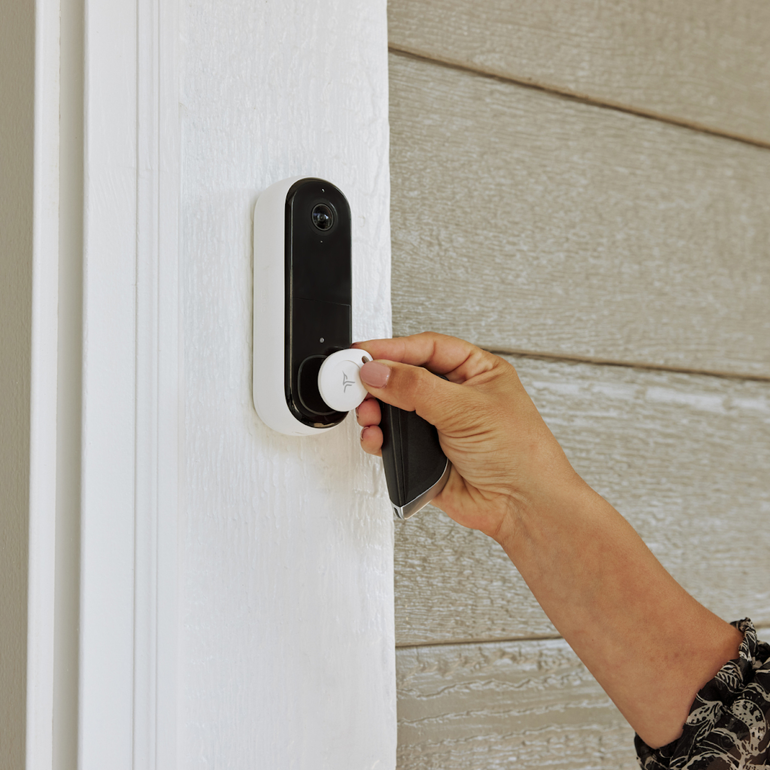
### How far apart are the black remote device at [410, 460] and the white round key fob at [343, 380] in real space, point to point, in centimeters? No need to be exact.
approx. 6 cm

### To grasp the black remote device, what opening width is needed, in centimeters? No need to be exact.
approx. 3 cm

### Verify: width of the white round key fob > 2 cm? (yes/no)
yes

